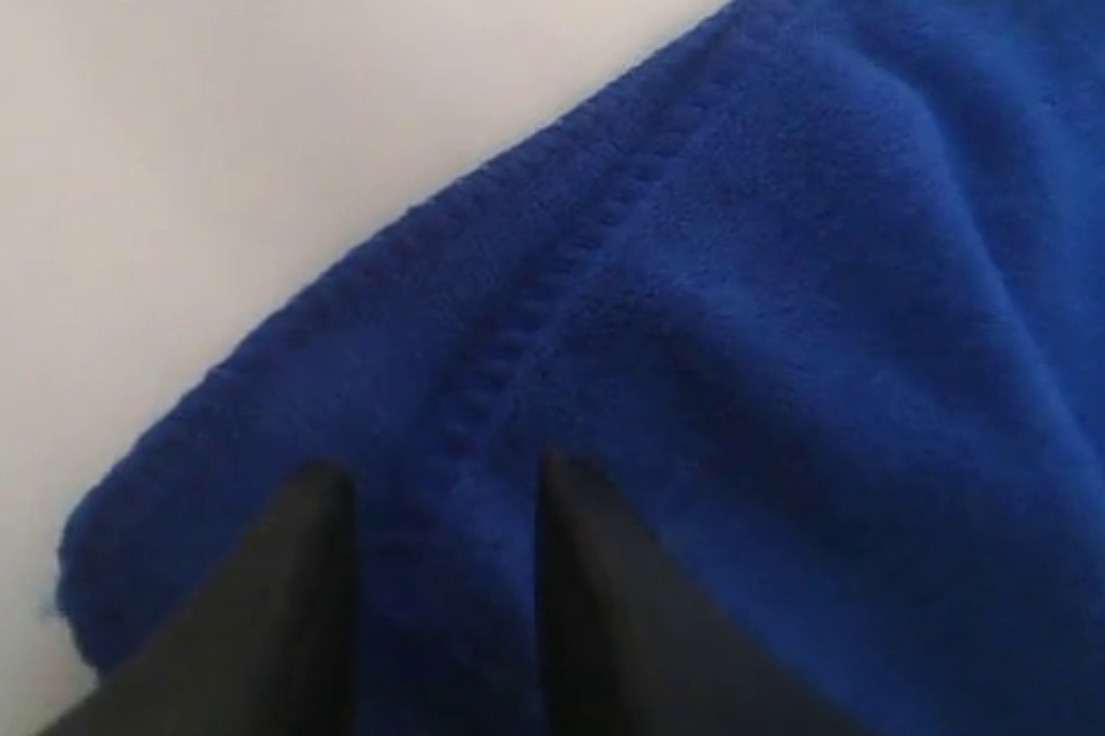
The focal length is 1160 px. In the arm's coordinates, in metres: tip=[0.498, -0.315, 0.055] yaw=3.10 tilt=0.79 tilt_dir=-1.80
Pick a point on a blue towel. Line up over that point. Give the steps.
Blue towel: at (841, 275)
Going straight down, the gripper lands at: (424, 560)
Error right in the image ≈ 0.054 m
Error up in the image ≈ 0.037 m
Image right, in the arm's axes = (cos(yaw), sin(yaw)) = (cos(3.10), sin(3.10)) = (-0.999, 0.042)
Image up, in the arm's axes = (-sin(yaw), cos(yaw)) = (-0.042, -0.999)
Move = error right × image right + error up × image up = 0.054 × (-0.999, 0.042) + 0.037 × (-0.042, -0.999) = (-0.056, -0.035) m
Goal = tip + move = (0.498, -0.315) + (-0.056, -0.035) = (0.442, -0.350) m
Distance to move = √((-0.056)² + (-0.035)²) = 0.066 m
Lined up before the move (within 0.02 m)? 0.066 ≥ 0.02, so no
